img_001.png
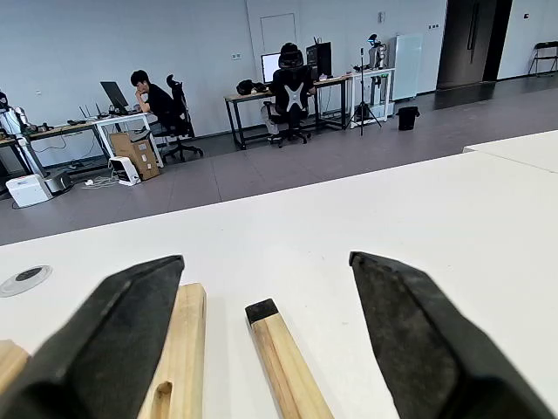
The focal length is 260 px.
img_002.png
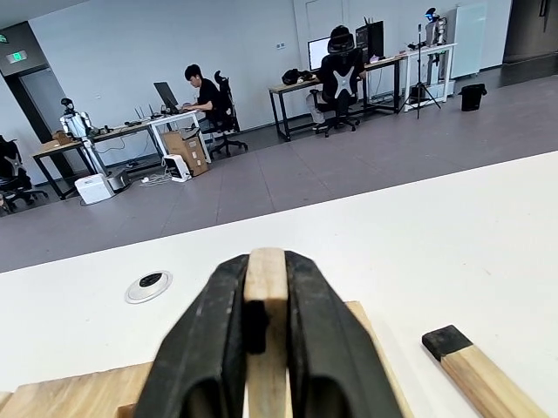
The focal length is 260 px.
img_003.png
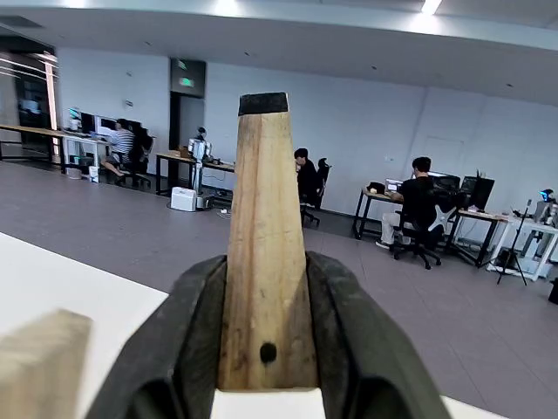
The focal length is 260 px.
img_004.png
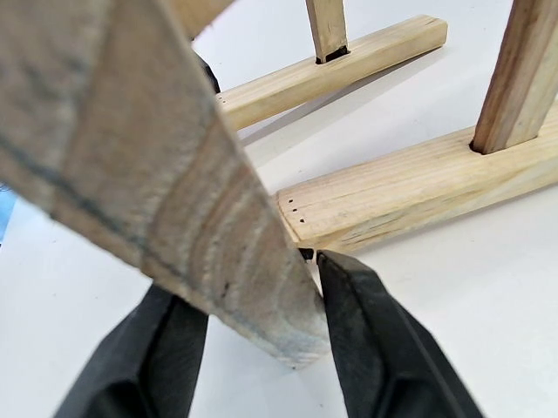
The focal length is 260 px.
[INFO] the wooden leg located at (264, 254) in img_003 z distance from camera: 9 cm
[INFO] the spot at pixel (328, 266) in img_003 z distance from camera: 8 cm
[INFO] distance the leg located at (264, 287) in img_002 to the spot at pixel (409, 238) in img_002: 27 cm
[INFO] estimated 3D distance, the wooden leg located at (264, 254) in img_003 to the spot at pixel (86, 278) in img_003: 53 cm
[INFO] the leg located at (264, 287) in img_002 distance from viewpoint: 7 cm
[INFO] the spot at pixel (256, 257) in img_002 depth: 9 cm
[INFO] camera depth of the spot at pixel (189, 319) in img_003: 6 cm
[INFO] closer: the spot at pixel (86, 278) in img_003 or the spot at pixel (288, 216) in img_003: the spot at pixel (288, 216) in img_003
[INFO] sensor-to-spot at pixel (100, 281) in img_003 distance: 49 cm
